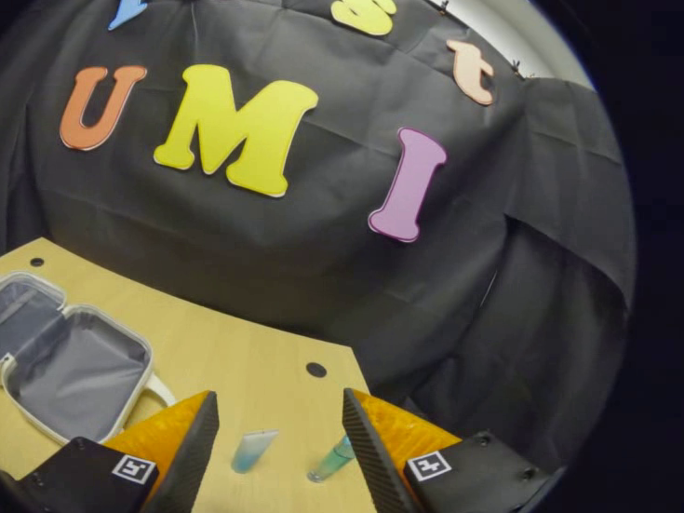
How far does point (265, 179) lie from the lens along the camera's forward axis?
2.184 ft

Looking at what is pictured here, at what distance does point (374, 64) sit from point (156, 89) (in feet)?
1.926

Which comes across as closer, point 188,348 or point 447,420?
point 188,348

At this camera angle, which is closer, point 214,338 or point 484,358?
point 214,338

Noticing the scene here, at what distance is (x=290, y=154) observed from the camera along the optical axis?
0.661m

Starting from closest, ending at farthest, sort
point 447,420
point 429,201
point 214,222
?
point 214,222
point 429,201
point 447,420

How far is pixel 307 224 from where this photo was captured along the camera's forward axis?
2.346ft

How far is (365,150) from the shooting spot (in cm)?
69.8

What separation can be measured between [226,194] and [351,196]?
0.305 metres

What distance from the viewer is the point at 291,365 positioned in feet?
2.198

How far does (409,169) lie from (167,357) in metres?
0.762

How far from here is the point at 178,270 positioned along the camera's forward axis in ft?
2.259

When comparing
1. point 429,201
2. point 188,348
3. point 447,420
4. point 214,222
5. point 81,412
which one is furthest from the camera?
point 447,420

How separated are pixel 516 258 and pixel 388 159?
25.16 inches

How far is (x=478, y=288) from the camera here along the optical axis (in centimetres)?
97.5

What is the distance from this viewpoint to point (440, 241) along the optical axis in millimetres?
854

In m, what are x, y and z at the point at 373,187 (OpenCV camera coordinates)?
(0.084, -0.195, 0.723)

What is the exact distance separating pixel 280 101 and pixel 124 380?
2.487 ft

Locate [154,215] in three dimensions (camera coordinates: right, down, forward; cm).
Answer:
(-46.6, -12.3, 62.7)

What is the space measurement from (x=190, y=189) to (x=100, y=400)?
0.564 m

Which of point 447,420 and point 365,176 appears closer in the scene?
point 365,176

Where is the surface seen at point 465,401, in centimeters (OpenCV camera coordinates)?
(50.2, 60.3, 91.8)

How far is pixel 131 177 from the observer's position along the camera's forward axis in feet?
1.923
